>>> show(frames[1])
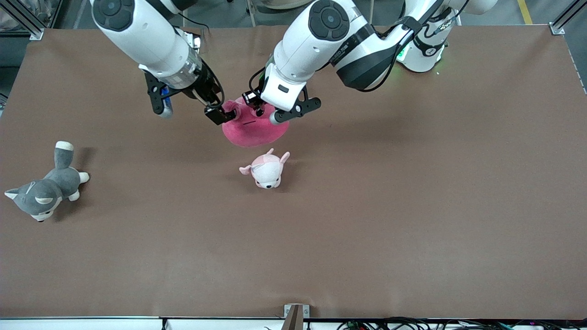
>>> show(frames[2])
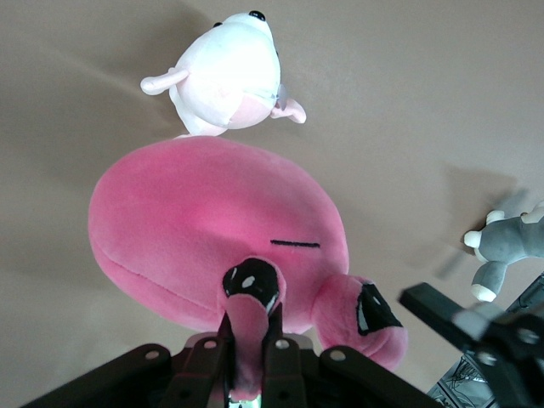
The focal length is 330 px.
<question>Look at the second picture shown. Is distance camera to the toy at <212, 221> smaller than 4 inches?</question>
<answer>nope</answer>
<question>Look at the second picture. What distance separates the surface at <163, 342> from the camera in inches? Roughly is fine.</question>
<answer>24 inches</answer>
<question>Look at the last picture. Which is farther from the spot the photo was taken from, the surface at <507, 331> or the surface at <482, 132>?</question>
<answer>the surface at <482, 132></answer>
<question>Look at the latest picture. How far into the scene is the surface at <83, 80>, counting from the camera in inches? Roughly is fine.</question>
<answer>15 inches</answer>
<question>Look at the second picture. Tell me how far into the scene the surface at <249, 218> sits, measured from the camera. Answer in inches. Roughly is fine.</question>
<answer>7 inches</answer>
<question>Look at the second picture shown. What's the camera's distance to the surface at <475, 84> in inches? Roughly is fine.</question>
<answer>23 inches</answer>
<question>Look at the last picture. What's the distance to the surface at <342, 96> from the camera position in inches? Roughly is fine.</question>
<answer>20 inches</answer>
